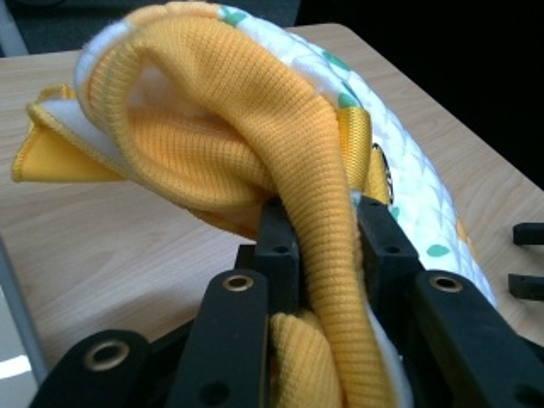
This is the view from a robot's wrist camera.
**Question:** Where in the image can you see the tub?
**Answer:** Not found

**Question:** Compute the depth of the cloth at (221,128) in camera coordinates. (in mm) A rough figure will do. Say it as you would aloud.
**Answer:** Ninety-five millimetres

